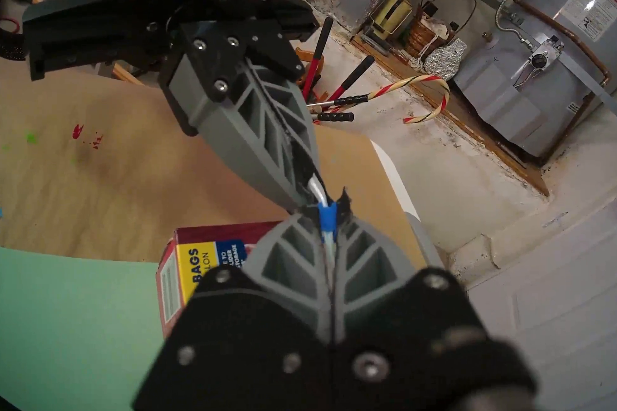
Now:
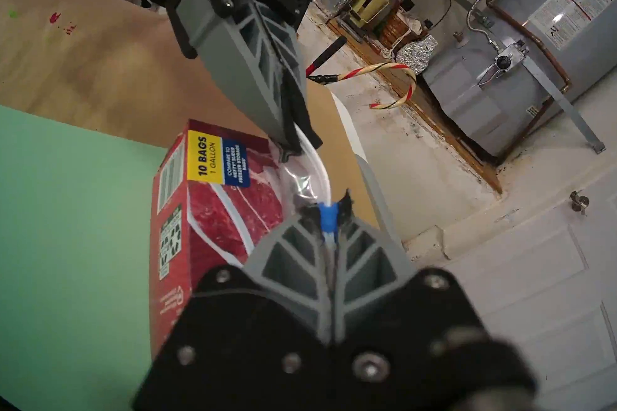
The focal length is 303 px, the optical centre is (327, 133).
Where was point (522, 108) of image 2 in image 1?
[563, 106]
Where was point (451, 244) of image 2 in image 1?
[500, 252]
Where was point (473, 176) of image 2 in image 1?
[517, 181]
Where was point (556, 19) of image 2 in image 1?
[587, 9]
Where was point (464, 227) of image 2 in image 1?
[512, 234]
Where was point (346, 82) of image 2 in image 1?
[377, 99]
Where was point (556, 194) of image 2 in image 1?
[604, 193]
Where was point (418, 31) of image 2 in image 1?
[444, 36]
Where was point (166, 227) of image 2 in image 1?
hidden
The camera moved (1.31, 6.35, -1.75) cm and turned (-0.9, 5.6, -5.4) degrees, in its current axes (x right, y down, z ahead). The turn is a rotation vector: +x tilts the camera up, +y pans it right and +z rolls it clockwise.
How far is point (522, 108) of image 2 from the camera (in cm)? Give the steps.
Match in image 1: (563, 106)
Lens distortion: too large to triangulate
Estimated depth ~ 126.5 cm
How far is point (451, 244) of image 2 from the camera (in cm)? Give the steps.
Match in image 1: (500, 252)
Lens distortion: too large to triangulate
Estimated depth ~ 144.5 cm
